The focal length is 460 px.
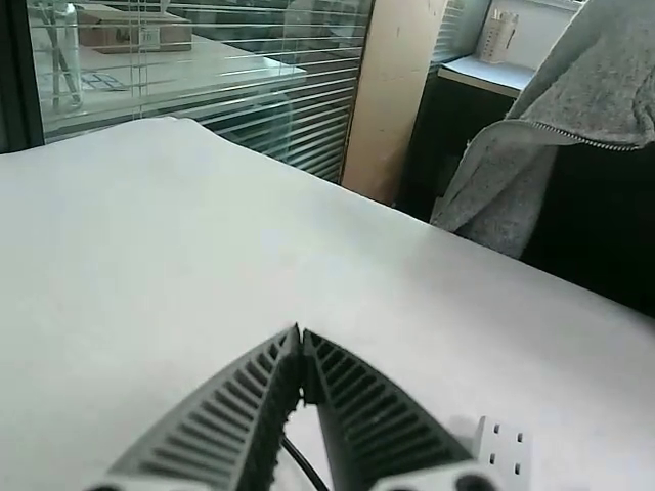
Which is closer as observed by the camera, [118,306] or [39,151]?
[118,306]

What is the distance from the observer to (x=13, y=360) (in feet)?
0.816

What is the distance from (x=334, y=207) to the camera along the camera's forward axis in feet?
1.584

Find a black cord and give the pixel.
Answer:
(298,458)

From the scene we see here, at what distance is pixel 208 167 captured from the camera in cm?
50.6

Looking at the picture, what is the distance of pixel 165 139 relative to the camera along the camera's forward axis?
54.7cm

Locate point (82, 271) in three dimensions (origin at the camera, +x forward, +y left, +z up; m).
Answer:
(0.321, 0.170, -0.017)

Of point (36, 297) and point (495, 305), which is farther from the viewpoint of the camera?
point (495, 305)

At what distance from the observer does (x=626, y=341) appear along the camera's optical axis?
0.371m

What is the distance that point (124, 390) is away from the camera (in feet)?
0.813

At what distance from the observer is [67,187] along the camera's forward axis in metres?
0.409

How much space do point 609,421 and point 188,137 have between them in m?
0.510

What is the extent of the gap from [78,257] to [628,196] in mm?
428

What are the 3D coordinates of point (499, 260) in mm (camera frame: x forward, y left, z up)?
(442, -164, -13)

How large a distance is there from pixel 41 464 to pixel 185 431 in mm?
168

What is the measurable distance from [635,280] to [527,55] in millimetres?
1784

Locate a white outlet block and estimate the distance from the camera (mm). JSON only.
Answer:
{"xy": [501, 446], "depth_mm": 254}

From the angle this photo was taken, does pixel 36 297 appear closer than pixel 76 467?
No

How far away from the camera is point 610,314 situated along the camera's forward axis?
397 millimetres
